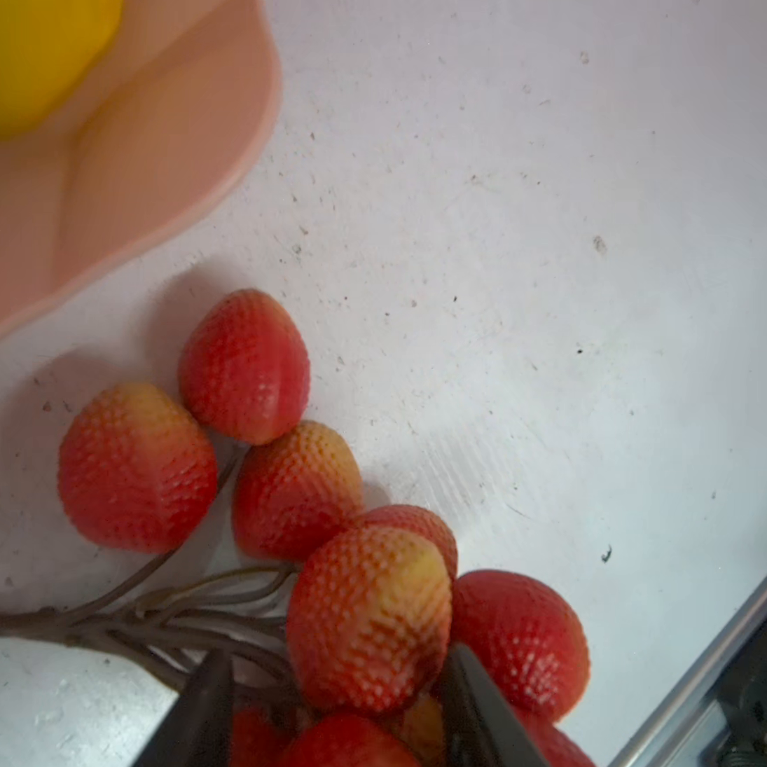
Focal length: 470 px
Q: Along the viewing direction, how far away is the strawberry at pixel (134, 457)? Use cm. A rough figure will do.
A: 11 centimeters
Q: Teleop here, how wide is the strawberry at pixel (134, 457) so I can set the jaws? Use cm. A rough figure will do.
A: 4 centimeters
